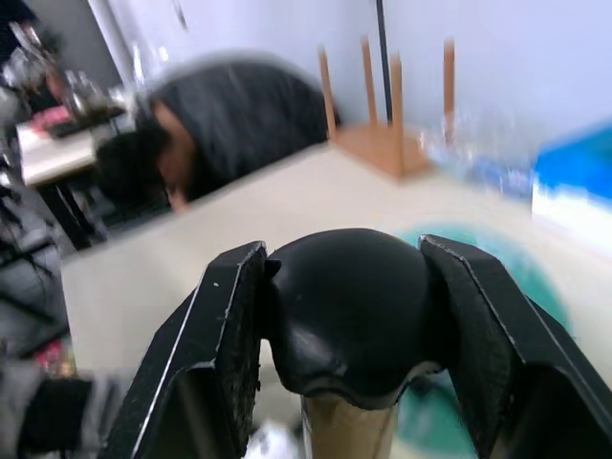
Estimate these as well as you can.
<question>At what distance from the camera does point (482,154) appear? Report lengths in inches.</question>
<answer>About 25.8 inches.</answer>
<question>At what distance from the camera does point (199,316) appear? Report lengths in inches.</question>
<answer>About 2.5 inches.</answer>
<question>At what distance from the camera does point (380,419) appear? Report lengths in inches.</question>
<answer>About 3.4 inches.</answer>
